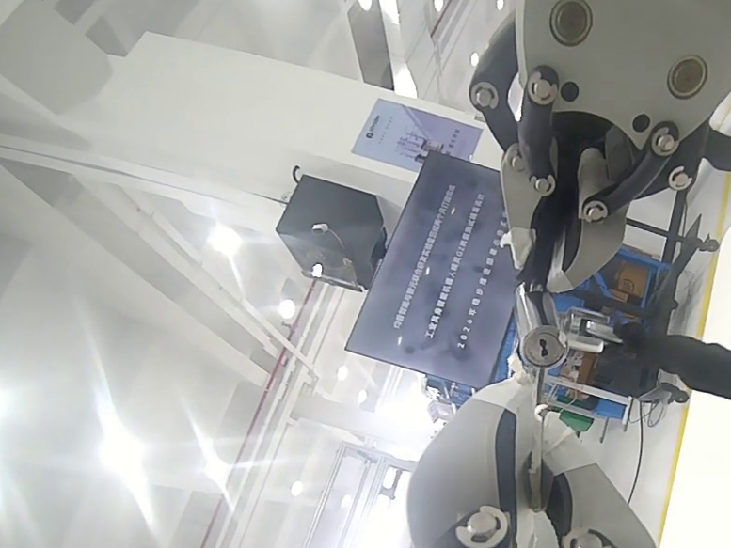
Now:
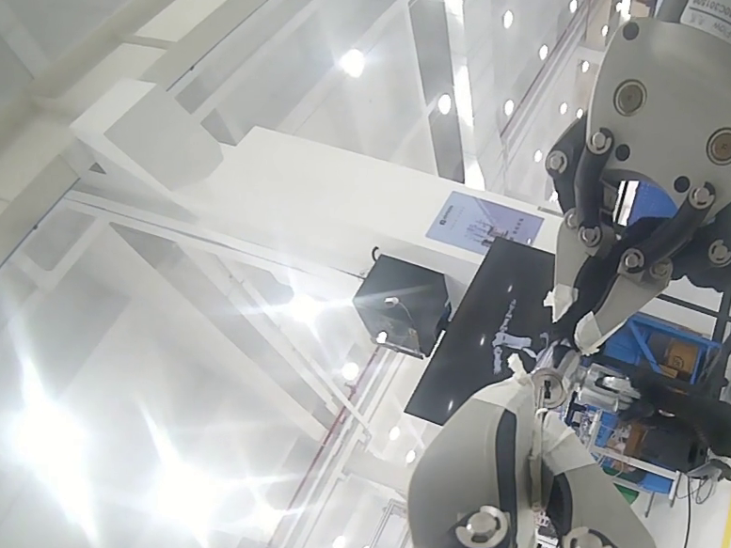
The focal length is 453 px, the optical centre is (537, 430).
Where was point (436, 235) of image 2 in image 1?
[363, 150]
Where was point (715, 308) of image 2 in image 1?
[665, 227]
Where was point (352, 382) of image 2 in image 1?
[290, 320]
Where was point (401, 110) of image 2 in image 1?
[316, 7]
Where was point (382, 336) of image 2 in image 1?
[317, 269]
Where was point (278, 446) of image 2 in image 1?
[218, 394]
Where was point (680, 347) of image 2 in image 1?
[630, 269]
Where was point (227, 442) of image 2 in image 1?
[161, 393]
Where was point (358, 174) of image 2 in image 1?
[271, 82]
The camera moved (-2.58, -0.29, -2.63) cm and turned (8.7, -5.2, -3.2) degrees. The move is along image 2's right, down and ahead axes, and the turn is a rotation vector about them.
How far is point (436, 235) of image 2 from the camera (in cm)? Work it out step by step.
Same point in image 1: (363, 150)
Lens distortion: too large to triangulate
Depth ≈ 379.7 cm
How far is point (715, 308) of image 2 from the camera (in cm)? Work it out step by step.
Same point in image 1: (665, 227)
Lens distortion: small
With the camera's turn undone = (665, 227) rotated by (-8.7, 5.2, 3.2) degrees = (712, 308)
Disparity in x = 712 - 715 = -3 px, too small to triangulate
Depth ≈ 342.6 cm
